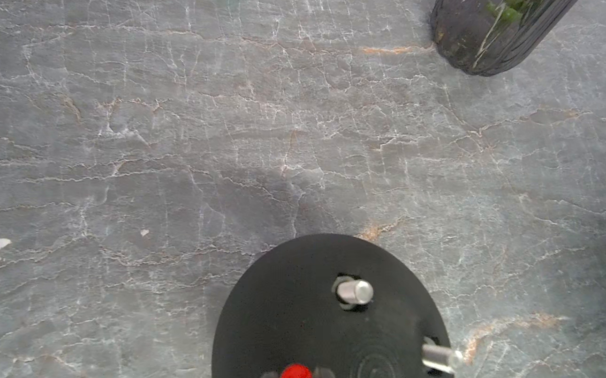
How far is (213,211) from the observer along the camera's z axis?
23.3 cm

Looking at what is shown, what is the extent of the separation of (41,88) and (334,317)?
262 mm

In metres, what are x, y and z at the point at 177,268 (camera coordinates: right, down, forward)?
(-0.088, 0.052, 0.214)

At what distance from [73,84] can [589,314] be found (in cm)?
46.0

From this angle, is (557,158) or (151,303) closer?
(151,303)

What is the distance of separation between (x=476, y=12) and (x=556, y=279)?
0.233m

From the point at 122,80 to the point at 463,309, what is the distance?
0.320 metres

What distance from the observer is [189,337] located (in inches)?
7.96

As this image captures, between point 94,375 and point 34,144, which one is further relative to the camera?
point 34,144

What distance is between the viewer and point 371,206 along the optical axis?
26.4cm

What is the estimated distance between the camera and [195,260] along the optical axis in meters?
0.219

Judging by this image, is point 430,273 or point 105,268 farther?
point 430,273

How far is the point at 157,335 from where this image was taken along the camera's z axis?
0.651 ft

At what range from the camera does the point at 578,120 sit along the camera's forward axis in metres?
0.351

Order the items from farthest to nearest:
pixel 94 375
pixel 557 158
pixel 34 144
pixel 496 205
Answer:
pixel 557 158, pixel 496 205, pixel 34 144, pixel 94 375

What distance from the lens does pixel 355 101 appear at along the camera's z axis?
0.962ft

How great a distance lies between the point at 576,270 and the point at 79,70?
1.468ft

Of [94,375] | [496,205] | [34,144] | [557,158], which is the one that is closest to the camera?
[94,375]

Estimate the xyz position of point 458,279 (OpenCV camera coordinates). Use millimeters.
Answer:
(126, 71, 261)

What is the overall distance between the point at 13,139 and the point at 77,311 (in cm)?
12.3

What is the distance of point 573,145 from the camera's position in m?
0.338

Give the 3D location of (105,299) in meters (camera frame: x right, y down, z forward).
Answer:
(-0.130, 0.068, 0.198)

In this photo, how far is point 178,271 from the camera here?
0.214 metres
